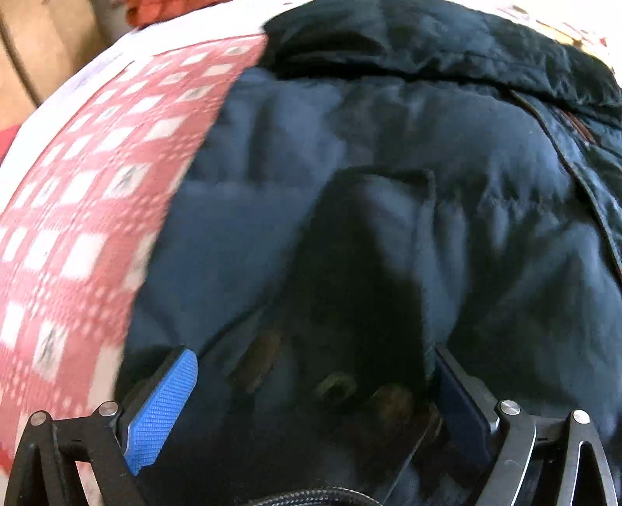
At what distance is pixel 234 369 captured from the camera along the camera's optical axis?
93 mm

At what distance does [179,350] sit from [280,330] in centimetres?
4.4

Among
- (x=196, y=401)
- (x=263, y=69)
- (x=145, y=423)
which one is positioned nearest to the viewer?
(x=145, y=423)

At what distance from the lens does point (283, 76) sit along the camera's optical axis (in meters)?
0.195

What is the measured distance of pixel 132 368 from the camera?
0.295 feet

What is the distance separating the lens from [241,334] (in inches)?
3.89

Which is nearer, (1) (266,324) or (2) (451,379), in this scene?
(2) (451,379)

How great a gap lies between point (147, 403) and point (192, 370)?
1.24 inches

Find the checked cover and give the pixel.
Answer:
(78, 187)

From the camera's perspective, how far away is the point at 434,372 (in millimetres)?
83

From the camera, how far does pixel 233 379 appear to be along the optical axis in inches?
3.58

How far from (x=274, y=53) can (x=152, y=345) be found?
0.262 meters

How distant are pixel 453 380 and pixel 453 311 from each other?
0.032 metres

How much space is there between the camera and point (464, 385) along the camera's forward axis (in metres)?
0.065

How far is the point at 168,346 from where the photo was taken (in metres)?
0.096

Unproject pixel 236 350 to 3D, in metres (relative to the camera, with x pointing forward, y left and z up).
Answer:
(0.096, 0.030, -0.038)

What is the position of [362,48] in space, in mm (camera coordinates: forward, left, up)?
(165, -49, 192)

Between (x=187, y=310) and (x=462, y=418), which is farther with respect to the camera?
(x=187, y=310)
